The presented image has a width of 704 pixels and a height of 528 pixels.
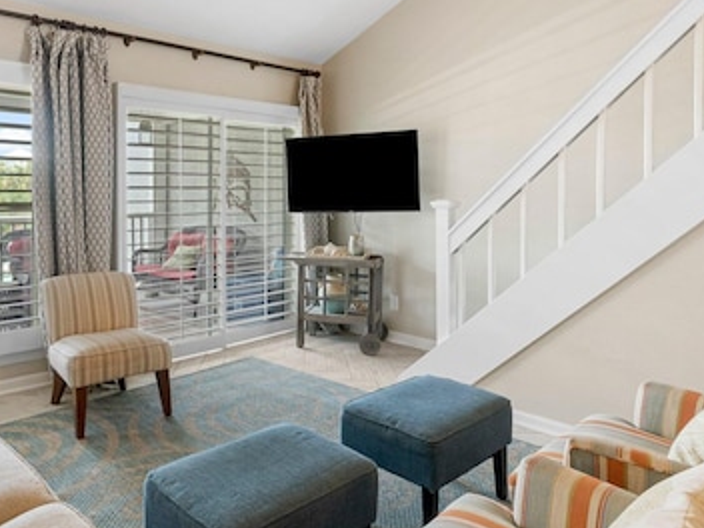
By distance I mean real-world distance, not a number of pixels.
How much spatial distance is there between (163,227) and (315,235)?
1.51 metres

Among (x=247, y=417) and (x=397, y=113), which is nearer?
(x=247, y=417)

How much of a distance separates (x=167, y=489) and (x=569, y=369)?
80.8 inches

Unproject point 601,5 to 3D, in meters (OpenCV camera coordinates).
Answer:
(1.52, -1.63, 3.61)

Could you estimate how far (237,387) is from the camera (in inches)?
141

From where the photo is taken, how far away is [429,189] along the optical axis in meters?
4.48

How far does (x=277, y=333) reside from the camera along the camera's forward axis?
15.9ft

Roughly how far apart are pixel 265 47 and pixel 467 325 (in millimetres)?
2756

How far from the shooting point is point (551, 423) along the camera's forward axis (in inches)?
119

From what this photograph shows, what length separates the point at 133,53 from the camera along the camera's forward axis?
11.7 feet

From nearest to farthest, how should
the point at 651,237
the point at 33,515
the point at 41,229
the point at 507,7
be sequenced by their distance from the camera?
the point at 33,515 → the point at 651,237 → the point at 41,229 → the point at 507,7

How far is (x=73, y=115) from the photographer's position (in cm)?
316

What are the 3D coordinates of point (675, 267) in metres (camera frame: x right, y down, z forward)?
(1.34, -0.01, 2.63)

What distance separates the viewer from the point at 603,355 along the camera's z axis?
284 centimetres

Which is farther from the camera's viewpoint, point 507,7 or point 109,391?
point 507,7

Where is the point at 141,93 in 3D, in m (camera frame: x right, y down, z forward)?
(-1.45, -1.17, 3.58)

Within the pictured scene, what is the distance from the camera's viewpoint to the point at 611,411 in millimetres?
2876

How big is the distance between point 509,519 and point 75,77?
3.18 meters

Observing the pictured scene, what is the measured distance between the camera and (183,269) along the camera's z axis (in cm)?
402

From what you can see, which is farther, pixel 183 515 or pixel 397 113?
pixel 397 113

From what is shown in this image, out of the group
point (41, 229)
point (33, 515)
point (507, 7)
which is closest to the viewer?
point (33, 515)

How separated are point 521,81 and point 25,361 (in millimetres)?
3725

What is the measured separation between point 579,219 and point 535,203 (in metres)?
0.30
